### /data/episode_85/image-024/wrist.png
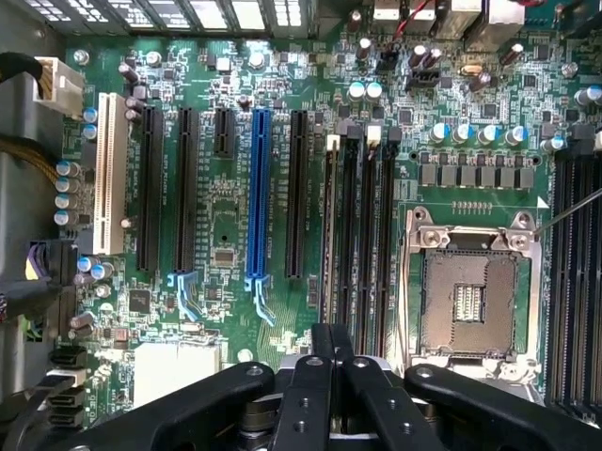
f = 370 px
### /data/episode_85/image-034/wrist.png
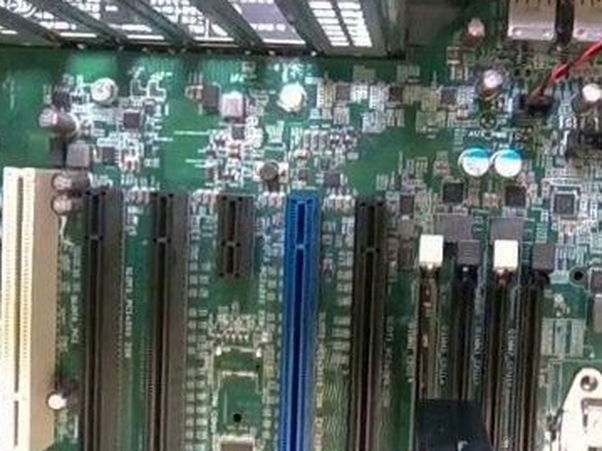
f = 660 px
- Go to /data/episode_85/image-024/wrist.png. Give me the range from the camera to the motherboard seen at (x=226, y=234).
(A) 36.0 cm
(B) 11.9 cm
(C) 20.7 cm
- C
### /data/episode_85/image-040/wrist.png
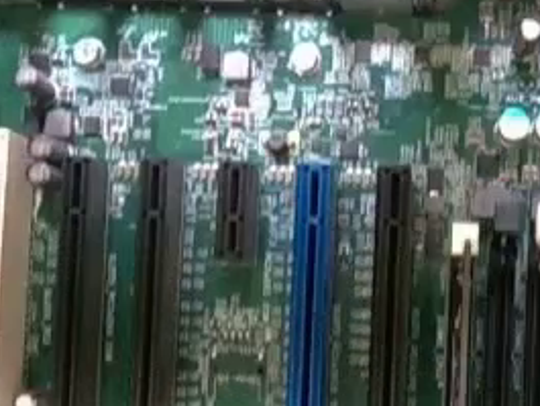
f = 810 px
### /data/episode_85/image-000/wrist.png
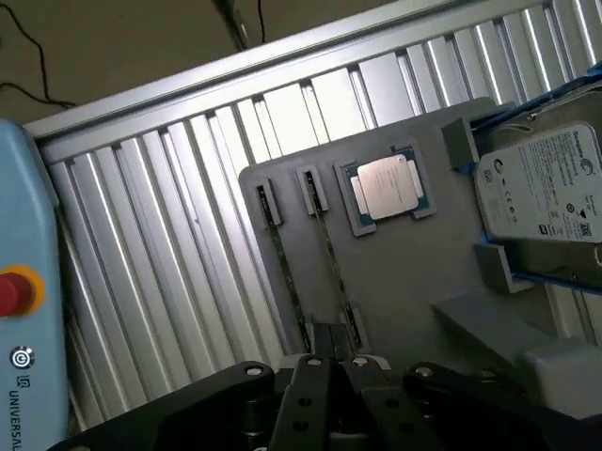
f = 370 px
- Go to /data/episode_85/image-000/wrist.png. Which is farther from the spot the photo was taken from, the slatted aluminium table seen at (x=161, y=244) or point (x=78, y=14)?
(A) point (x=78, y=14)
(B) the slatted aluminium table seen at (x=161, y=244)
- A
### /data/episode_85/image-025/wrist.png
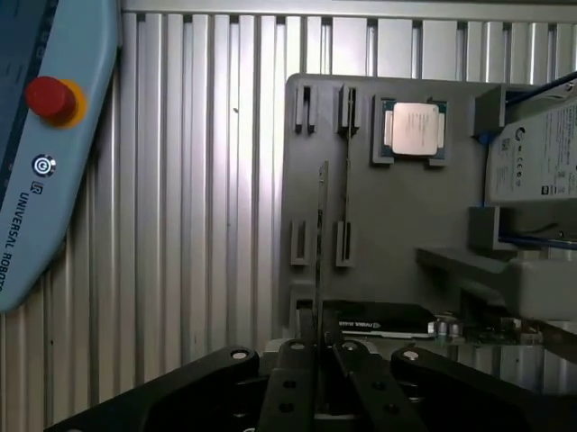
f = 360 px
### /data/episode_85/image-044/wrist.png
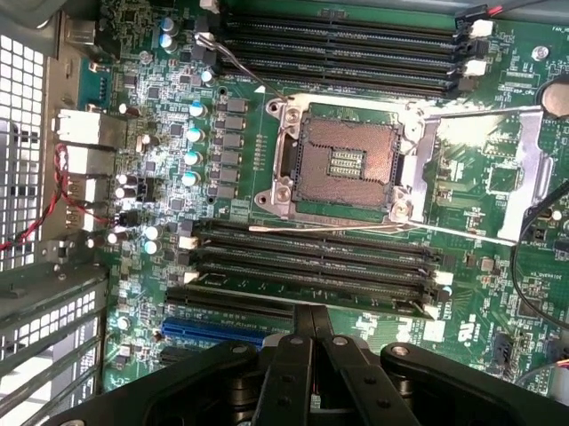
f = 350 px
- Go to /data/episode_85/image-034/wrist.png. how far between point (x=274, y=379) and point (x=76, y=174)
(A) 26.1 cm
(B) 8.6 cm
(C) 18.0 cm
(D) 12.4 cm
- B
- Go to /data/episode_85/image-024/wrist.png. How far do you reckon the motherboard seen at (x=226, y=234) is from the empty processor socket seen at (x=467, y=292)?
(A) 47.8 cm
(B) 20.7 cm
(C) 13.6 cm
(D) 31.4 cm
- C
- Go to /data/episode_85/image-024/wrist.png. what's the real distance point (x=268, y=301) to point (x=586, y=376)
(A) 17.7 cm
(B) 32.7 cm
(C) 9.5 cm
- A
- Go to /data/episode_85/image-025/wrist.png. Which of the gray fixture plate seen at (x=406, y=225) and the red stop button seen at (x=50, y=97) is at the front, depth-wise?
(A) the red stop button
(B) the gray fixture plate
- A
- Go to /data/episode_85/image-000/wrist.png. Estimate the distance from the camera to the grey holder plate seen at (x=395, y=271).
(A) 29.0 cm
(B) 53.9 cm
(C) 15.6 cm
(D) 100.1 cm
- A
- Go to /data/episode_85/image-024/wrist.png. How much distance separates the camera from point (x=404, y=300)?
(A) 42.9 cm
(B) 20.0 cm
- B
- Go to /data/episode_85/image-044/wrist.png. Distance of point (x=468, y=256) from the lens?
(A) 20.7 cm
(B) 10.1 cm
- A
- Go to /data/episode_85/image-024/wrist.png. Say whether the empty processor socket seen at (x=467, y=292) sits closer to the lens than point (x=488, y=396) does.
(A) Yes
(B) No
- B
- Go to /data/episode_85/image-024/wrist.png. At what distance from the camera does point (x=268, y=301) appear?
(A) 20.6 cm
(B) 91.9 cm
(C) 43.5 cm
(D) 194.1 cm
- A
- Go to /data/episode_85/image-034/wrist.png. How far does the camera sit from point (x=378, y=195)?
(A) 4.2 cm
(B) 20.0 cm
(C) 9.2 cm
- B
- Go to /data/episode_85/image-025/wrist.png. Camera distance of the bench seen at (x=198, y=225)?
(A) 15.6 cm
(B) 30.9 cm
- B
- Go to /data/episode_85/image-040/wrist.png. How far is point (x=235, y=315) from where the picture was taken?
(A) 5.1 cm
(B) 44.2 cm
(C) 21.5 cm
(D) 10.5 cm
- C
